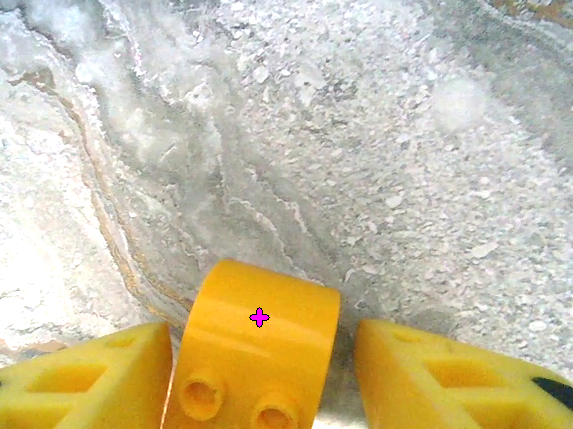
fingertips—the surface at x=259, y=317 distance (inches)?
0.8
